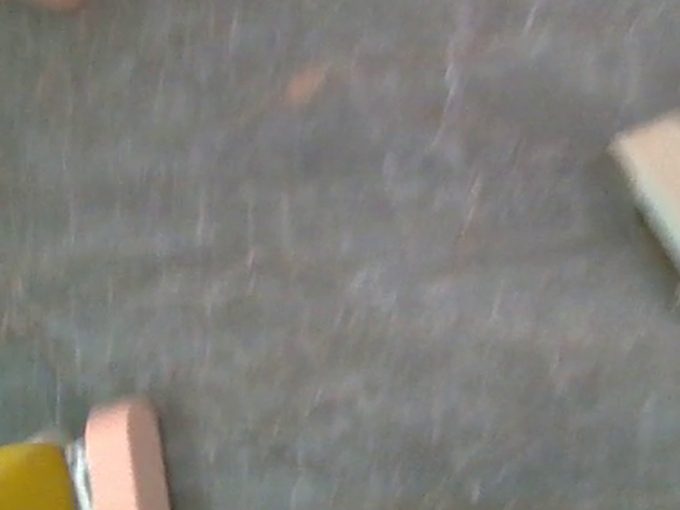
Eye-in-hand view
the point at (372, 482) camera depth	9.7 in.
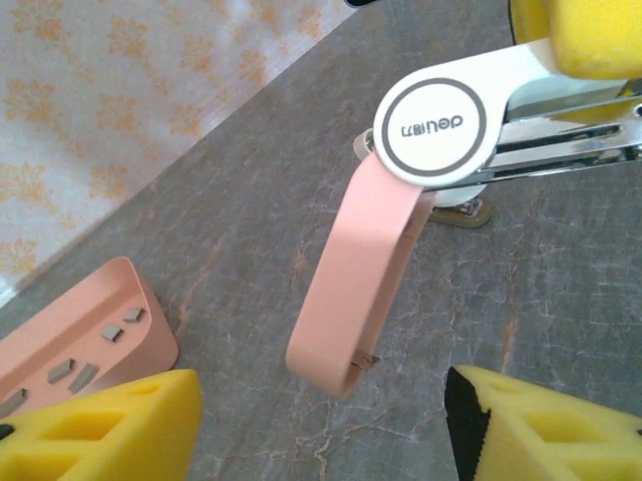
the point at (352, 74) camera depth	21.5 in.
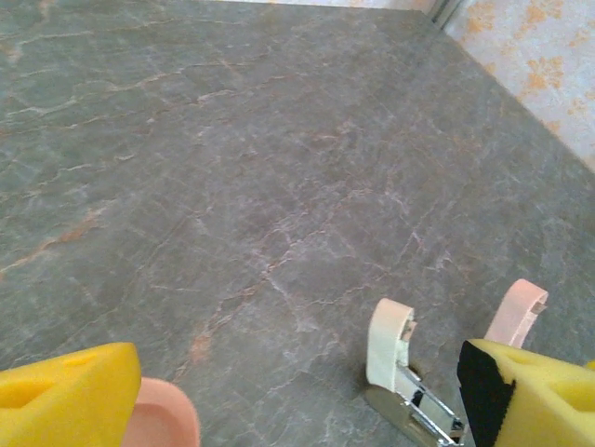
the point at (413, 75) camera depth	18.6 in.
